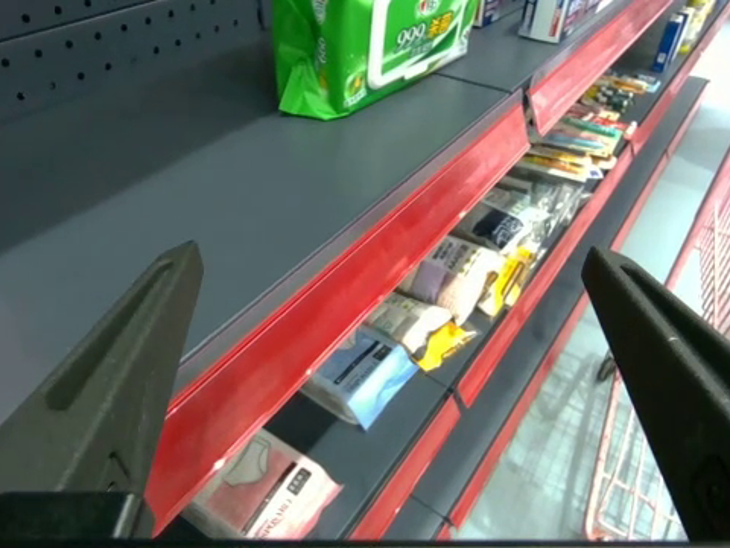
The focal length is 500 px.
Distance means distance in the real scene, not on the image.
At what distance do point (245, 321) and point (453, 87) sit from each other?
28.9 centimetres

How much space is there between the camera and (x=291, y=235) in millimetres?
278

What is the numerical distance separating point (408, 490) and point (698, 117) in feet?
7.371

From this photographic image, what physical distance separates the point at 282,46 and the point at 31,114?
21.5cm

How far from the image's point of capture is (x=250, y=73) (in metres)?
0.460

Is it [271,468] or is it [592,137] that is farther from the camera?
[592,137]

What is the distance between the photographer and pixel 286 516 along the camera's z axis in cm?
52.5

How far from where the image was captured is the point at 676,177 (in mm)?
1869

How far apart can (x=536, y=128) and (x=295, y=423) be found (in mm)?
451

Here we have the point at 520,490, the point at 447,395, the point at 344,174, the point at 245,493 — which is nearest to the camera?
the point at 344,174

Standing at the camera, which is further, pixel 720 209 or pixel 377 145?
pixel 720 209

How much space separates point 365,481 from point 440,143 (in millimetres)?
420

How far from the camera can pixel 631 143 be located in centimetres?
118.9

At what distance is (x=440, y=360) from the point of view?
0.727 m

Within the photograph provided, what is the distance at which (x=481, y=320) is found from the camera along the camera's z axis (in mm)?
779

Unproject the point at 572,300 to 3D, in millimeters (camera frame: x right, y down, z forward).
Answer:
(535, 69, 1305)

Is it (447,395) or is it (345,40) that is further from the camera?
(447,395)

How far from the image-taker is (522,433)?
3.862 feet

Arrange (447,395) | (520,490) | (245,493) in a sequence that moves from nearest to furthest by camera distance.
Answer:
(245,493), (447,395), (520,490)

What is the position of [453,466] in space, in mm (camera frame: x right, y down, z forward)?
(176, 383, 995)

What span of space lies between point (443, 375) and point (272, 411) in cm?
49.6

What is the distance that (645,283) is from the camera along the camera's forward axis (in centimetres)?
11.5

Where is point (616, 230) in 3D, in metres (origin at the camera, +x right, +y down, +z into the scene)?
(0.726, -0.125, 1.463)
